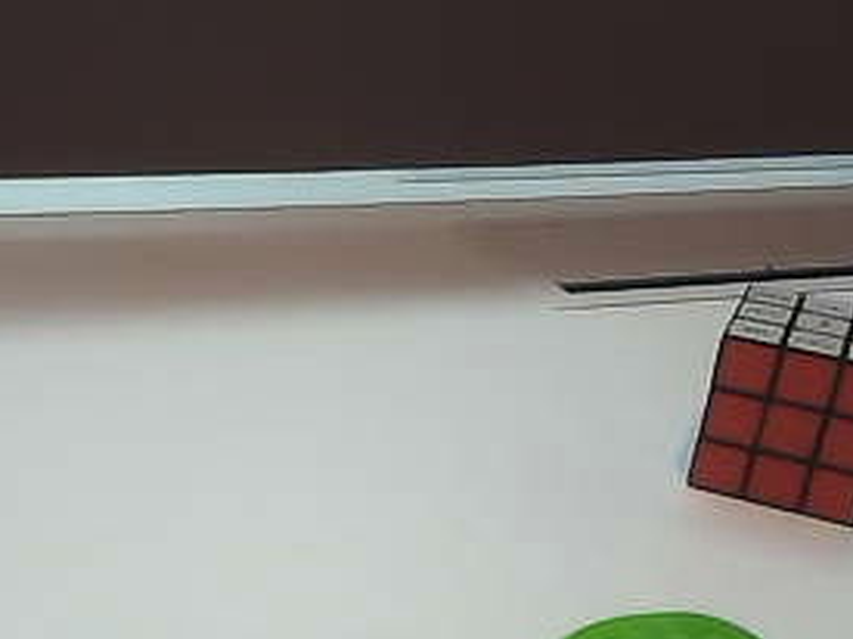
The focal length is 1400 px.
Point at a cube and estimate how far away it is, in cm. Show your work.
Position in the image: (808, 364)
Endpoints: (774, 507), (827, 300)
Span in the image = √((827 − 774)² + (507 − 300)²) = 214 px
Physical span ≈ 7.5 cm
Depth = focal length × physical span / span in the image = 1400 × 7.5 / 214 = 49.1 cm
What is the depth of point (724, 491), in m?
0.489
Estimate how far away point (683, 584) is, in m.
0.435
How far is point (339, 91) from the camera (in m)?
0.691
